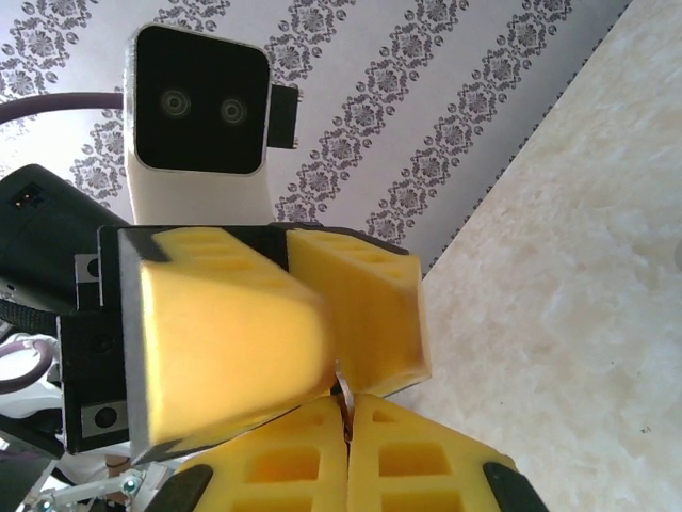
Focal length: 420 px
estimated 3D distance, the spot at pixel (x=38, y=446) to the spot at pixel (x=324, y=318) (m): 0.468
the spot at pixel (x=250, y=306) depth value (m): 0.070
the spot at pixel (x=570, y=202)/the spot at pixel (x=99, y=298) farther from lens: spot at pixel (x=570, y=202)
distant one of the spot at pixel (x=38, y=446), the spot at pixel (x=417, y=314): spot at pixel (x=38, y=446)
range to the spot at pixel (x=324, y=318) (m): 0.070
